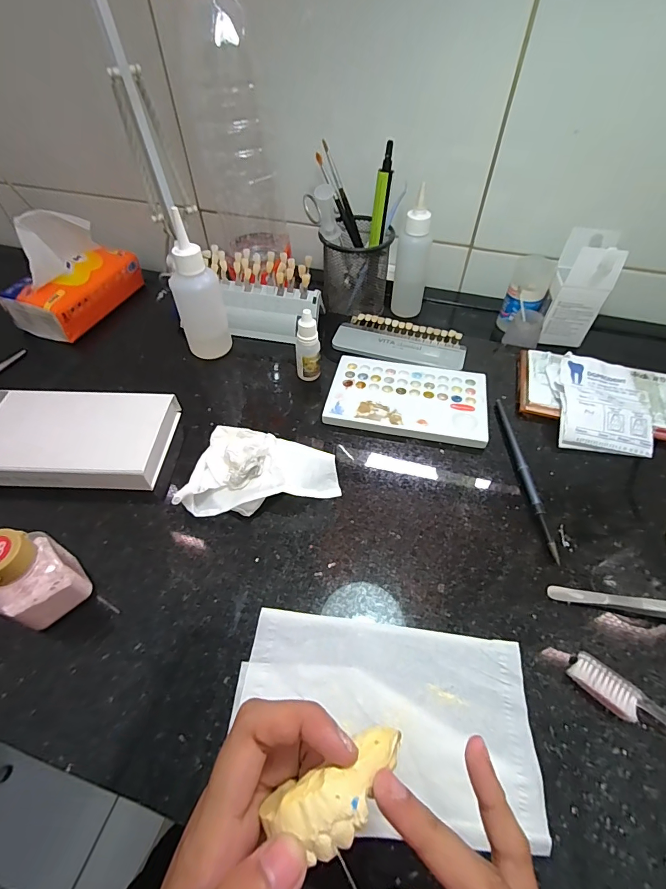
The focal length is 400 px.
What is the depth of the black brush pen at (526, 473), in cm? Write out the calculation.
Opposite edges: (495, 401), (559, 566)
Physical size across the line of sight ≈ 15.4 cm
Size in the image = sqrt((559 - 495)^2 + (566 - 401)^2) = 177 px
Depth = focal length * physical size / size in the image = 400 * 15.4 / 177 = 34.8 cm
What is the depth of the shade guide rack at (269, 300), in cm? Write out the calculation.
Opposite edges: (203, 251), (318, 320)
Physical size across the line of sight ≈ 15.2 cm
Size in the image = sqrt((318 - 203)^2 + (320 - 251)^2) = 134 px
Depth = focal length * physical size / size in the image = 400 * 15.2 / 134 = 45.4 cm
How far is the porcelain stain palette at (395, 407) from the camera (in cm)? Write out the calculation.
Opposite edges: (327, 394), (488, 415)
Physical size across the line of sight ≈ 16.3 cm
Size in the image = sqrt((488 - 327)^2 + (415 - 394)^2) = 162 px
Depth = focal length * physical size / size in the image = 400 * 16.3 / 162 = 40.2 cm
